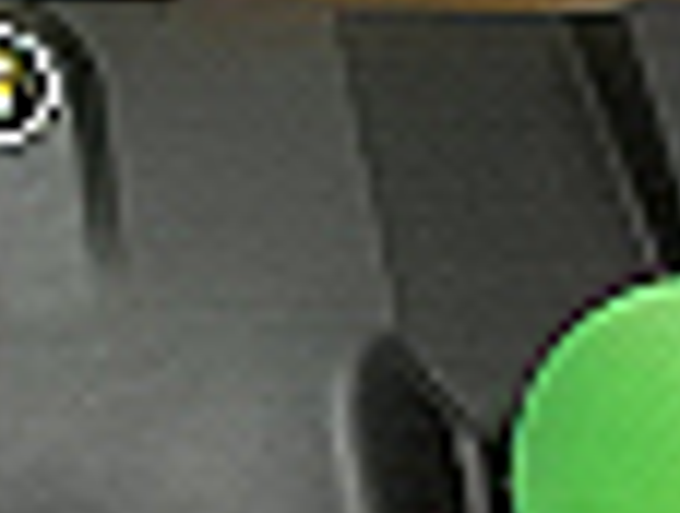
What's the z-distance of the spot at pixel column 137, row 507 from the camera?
Approximately 45.1 cm
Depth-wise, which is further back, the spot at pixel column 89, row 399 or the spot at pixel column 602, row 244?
The spot at pixel column 602, row 244
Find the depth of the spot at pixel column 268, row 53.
Approximately 52.6 cm
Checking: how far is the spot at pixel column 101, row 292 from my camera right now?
Approximately 46.9 cm
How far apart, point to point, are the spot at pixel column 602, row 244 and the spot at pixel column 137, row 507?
Approximately 30.2 cm
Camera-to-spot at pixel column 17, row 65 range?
Approximately 47.2 cm
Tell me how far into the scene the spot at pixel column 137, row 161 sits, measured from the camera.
Approximately 48.9 cm
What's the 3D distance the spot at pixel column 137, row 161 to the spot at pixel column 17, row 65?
Approximately 6.6 cm
